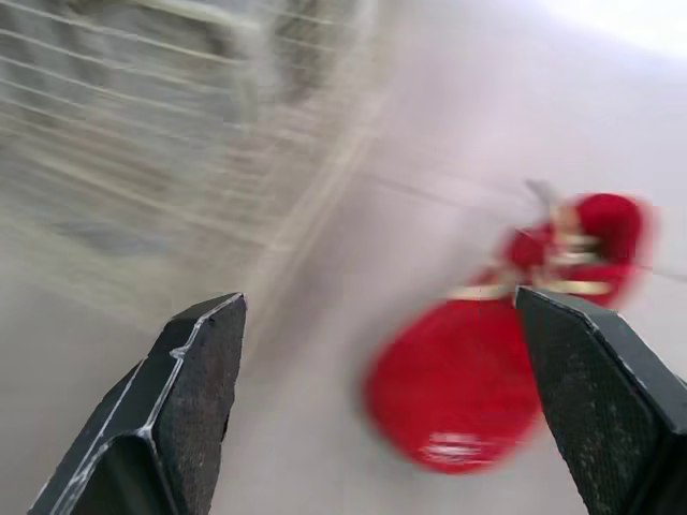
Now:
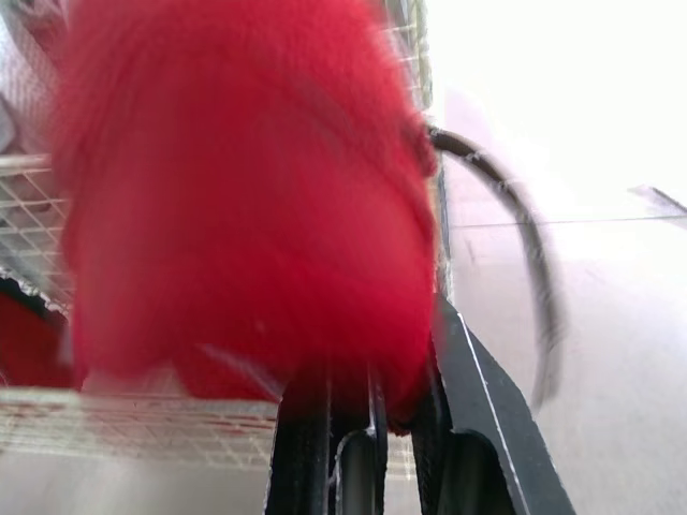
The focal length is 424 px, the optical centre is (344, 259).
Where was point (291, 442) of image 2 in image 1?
on the gripper
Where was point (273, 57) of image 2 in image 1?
out of view
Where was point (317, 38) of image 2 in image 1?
out of view
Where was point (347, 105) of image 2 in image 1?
out of view
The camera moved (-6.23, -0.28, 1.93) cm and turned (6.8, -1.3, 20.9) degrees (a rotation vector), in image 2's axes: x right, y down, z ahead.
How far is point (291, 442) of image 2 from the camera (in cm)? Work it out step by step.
In image 1: it moves with the camera, so can't triangulate
Depth by eye ≈ 5.9 cm
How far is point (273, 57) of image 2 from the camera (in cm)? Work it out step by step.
In image 1: out of view, so can't triangulate
Depth by eye ≈ 6.9 cm
